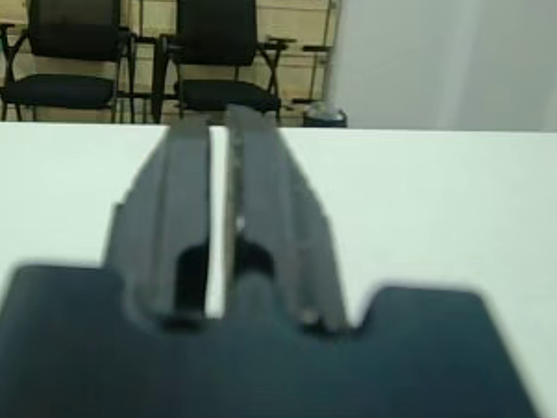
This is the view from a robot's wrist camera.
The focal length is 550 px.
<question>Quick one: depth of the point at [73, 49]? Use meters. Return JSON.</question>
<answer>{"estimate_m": 2.298}</answer>
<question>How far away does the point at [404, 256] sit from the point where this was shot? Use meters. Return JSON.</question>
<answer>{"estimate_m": 0.389}</answer>
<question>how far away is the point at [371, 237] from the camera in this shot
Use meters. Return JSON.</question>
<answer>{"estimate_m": 0.411}</answer>
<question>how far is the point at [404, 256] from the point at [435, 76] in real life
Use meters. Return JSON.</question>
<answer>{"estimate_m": 2.539}</answer>
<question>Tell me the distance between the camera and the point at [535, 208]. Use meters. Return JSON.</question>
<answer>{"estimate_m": 0.515}</answer>
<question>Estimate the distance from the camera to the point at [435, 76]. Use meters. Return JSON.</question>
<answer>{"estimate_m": 2.739}</answer>
